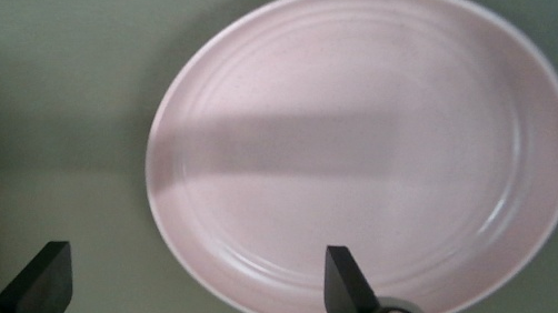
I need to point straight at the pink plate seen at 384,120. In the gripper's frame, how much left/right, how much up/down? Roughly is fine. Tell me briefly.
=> You'd move 9 centimetres right and 5 centimetres up.
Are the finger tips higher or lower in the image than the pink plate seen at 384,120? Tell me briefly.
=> The finger tips are lower in the image.
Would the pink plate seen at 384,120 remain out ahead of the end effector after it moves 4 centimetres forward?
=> Yes.
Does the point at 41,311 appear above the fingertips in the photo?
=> No.
